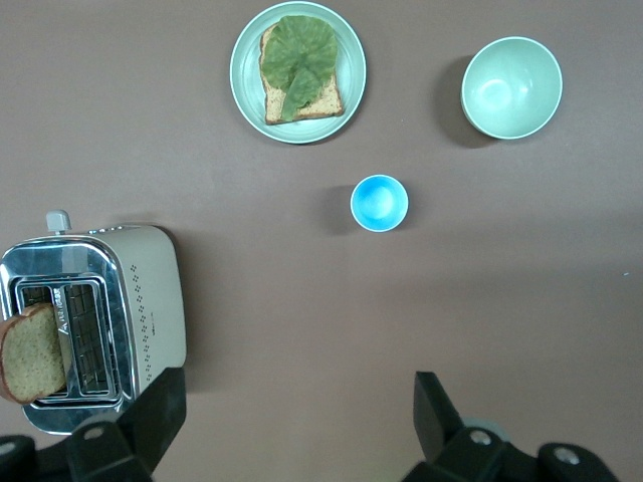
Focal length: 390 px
Would the centre of the photo get closer to the toaster if the toaster were nudged slightly rightward? yes
From the viewpoint of someone looking back toward the camera, is the bright-inside blue cup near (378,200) left of the toaster? yes
